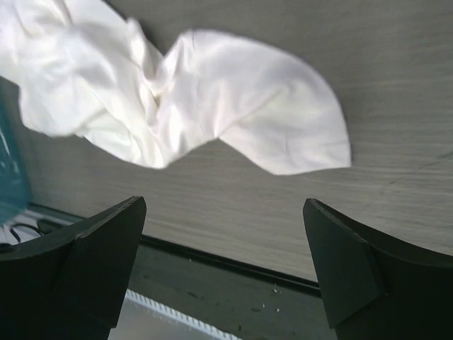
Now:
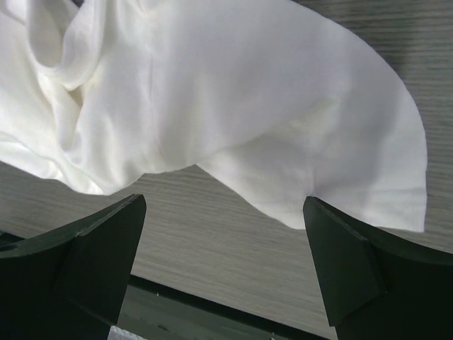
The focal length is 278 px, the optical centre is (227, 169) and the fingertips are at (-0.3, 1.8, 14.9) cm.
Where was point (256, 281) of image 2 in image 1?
[260, 232]
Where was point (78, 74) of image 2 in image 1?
[161, 87]
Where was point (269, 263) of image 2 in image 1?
[268, 214]
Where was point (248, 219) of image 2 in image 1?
[253, 178]
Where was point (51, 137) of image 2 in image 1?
[141, 121]
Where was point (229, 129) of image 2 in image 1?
[237, 110]
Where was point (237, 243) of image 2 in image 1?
[246, 199]
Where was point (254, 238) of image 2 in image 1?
[257, 193]
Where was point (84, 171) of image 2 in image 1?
[158, 139]
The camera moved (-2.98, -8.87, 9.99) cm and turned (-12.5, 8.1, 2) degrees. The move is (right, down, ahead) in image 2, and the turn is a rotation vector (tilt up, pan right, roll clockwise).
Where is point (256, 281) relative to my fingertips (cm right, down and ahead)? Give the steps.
Match in image 1: (260, 232)
Lens distortion: small
With the camera's turn undone = (260, 232) rotated by (12.5, -8.1, -2) degrees = (221, 170)
Shift in y = 170 - 281 = -111 px
Pixels from centre = 170 - 169 = 1 px
Depth = (focal length * move down - pixels from centre * move ahead) / shift = (278 * (-8.87) - 1 * 9.99) / (-111) = (-2465.86 - 9.99) / (-111) = -2475.85 / (-111) = 22.3 cm
Right of the camera = (x - centre x) * depth / focal length = (256 - 227) * 22.3 / 278 = 2.3 cm
Down from the camera = (y - centre y) * depth / focal length = (281 - 169) * 22.3 / 278 = 9.0 cm
Offset = (right, down, depth) - fingertips = (2.3, 9.0, 22.3) - (-0.3, 1.8, 14.9) = (2.6, 7.2, 7.4) cm
Between the fingers? no
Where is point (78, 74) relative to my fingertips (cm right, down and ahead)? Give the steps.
Match in image 1: (161, 87)
Lens distortion: small
With the camera's turn undone = (161, 87) rotated by (12.5, -8.1, -2) degrees = (104, 13)
Shift in y = 13 - 74 = -61 px
Pixels from centre = 13 - 169 = -156 px
Depth = (focal length * move down - pixels from centre * move ahead) / shift = (278 * (-8.87) - (-156) * 9.99) / (-61) = (-2465.86 - (-1558.44)) / (-61) = -907.42 / (-61) = 14.9 cm
Right of the camera = (x - centre x) * depth / focal length = (78 - 227) * 14.9 / 278 = -8.0 cm
Down from the camera = (y - centre y) * depth / focal length = (74 - 169) * 14.9 / 278 = -5.1 cm
Offset = (right, down, depth) - fingertips = (-8.0, -5.1, 14.9) - (-0.3, 1.8, 14.9) = (-7.7, -6.9, 0.0) cm
Between the fingers? no
